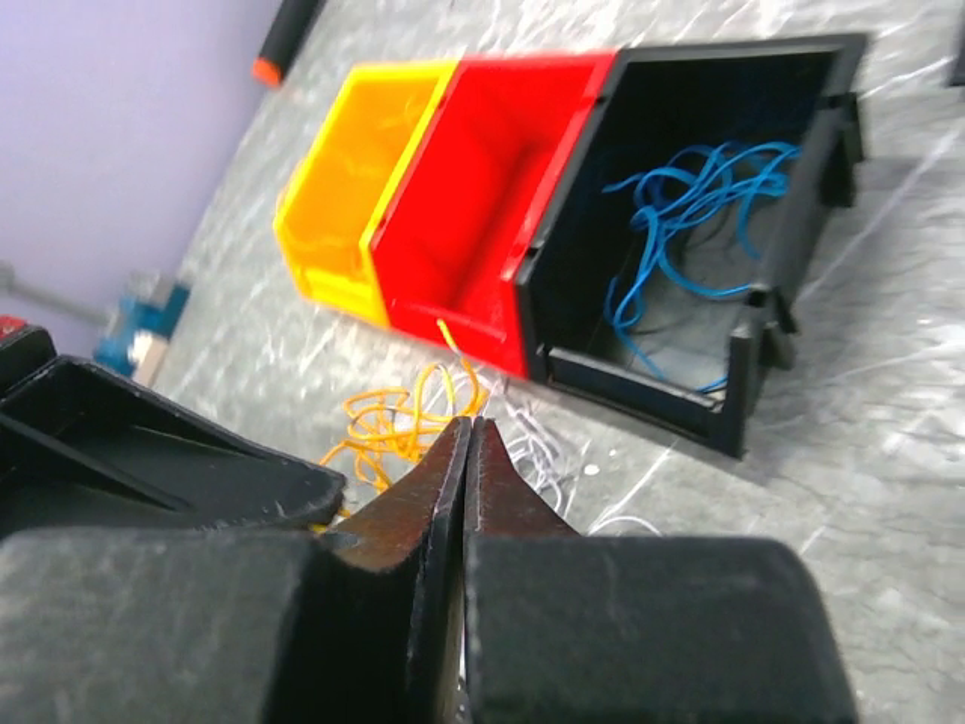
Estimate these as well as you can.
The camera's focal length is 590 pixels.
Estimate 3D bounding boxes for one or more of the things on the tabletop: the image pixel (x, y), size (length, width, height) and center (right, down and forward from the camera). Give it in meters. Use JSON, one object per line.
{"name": "black plastic bin", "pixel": [655, 101], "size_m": [0.175, 0.120, 0.078], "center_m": [0.104, -0.056, 0.292]}
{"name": "red plastic bin", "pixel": [453, 240], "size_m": [0.175, 0.114, 0.078], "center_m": [0.014, -0.089, 0.371]}

